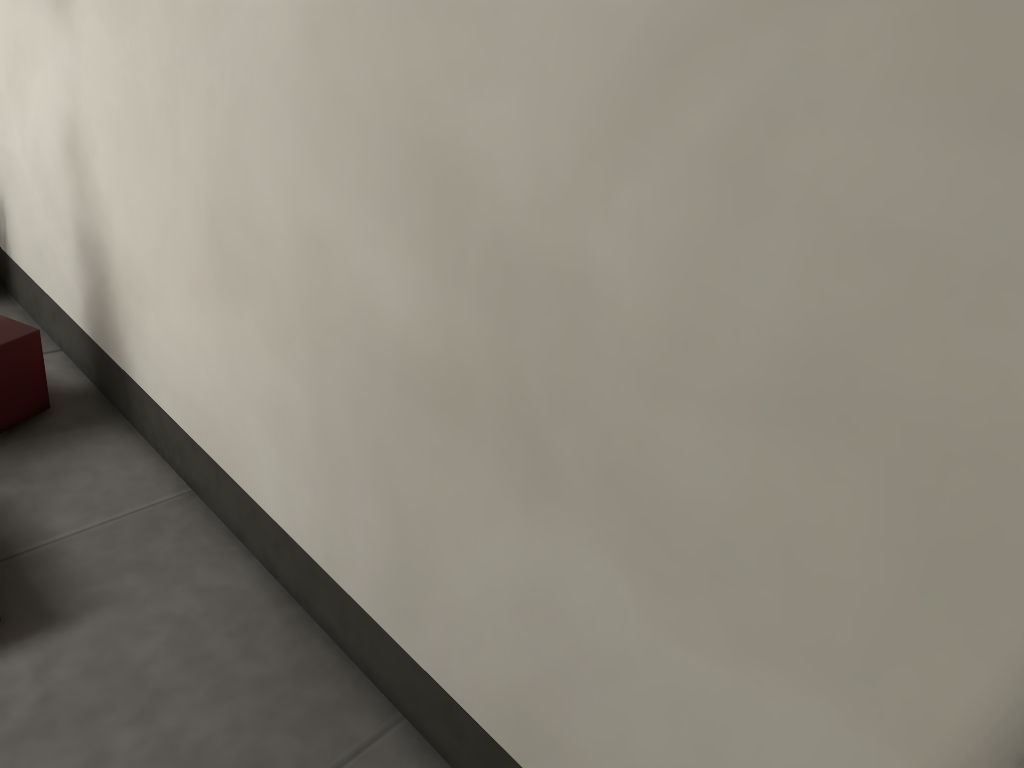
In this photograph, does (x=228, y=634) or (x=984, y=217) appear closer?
(x=984, y=217)

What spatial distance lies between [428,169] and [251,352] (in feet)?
1.56

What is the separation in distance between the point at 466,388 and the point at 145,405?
90.0 centimetres

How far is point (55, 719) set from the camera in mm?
898

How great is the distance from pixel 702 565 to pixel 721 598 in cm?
3.1

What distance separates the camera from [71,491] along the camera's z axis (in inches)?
48.80

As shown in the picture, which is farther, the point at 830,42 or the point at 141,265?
the point at 141,265

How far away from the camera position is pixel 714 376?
54.8 cm

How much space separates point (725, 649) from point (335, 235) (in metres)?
0.60

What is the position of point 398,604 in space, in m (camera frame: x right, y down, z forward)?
(-0.151, 0.294, 0.934)

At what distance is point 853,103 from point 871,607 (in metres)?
0.35

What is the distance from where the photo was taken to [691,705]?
25.45 inches

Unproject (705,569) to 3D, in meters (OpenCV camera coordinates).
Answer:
(0.165, 0.158, 0.599)

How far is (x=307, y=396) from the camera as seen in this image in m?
0.95

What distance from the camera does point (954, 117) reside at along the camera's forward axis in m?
0.41

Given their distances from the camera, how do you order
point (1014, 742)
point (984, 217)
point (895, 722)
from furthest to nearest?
point (895, 722), point (1014, 742), point (984, 217)

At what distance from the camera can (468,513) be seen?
0.79 metres

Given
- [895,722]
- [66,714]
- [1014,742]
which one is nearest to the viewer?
[1014,742]

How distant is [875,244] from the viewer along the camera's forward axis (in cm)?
45.0

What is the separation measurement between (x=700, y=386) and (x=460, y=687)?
548mm

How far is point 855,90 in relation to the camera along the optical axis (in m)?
0.43

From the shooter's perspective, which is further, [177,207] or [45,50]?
[45,50]

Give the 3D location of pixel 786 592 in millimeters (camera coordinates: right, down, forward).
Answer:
(217, 165, 554)
